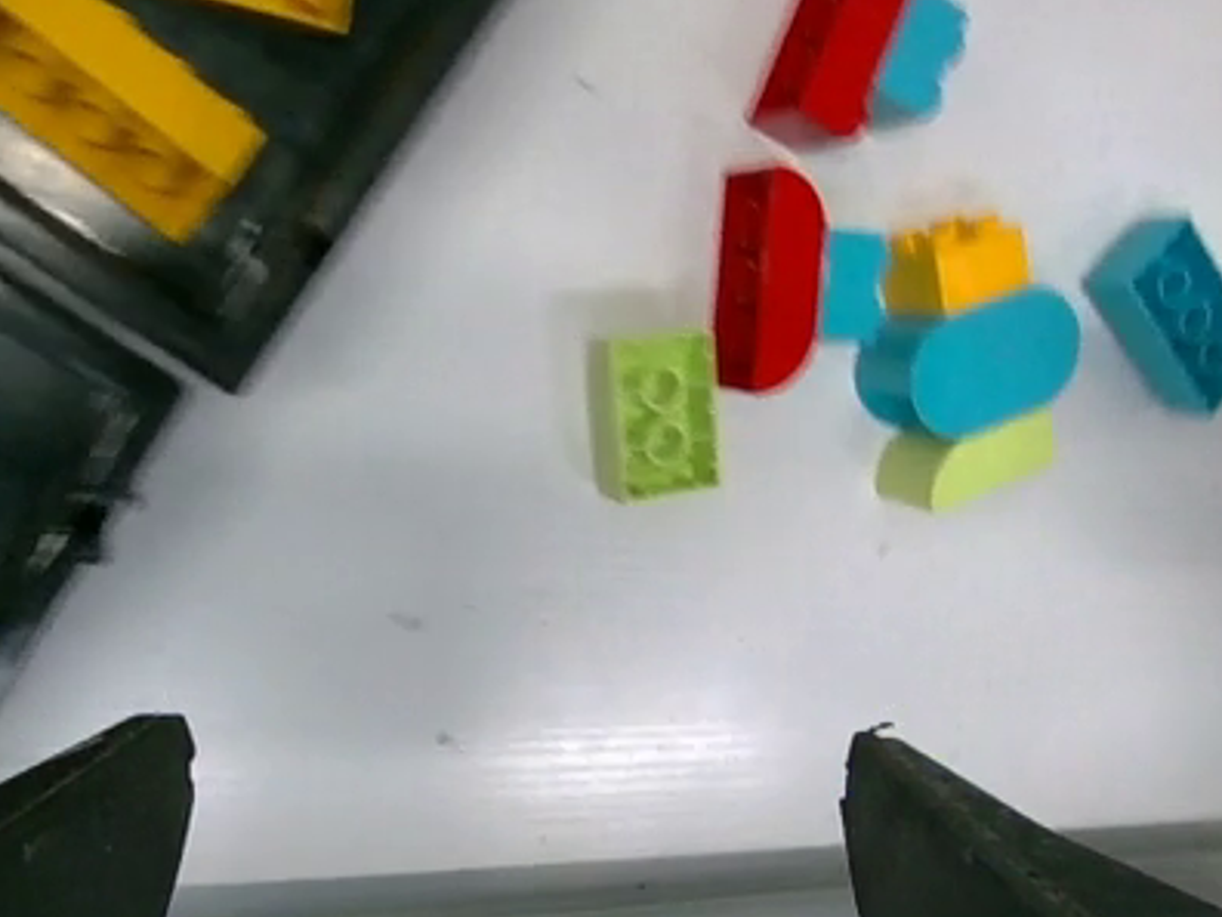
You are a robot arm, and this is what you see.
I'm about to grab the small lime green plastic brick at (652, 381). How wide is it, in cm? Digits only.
3.6
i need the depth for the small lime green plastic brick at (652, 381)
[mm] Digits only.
351
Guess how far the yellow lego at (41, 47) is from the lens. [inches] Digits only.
10.5
